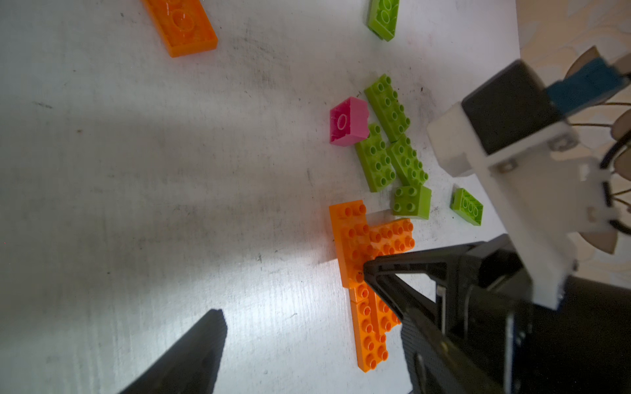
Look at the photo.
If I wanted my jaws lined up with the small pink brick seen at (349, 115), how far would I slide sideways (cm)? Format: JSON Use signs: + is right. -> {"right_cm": 3.1}
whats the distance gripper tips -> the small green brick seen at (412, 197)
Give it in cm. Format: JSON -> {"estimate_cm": 18.0}
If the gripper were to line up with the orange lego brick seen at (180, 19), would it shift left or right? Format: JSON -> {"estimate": "left"}
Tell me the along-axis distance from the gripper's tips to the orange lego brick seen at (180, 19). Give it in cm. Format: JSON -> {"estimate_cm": 11.3}
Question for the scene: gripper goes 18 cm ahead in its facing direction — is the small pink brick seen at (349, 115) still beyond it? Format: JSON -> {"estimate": false}
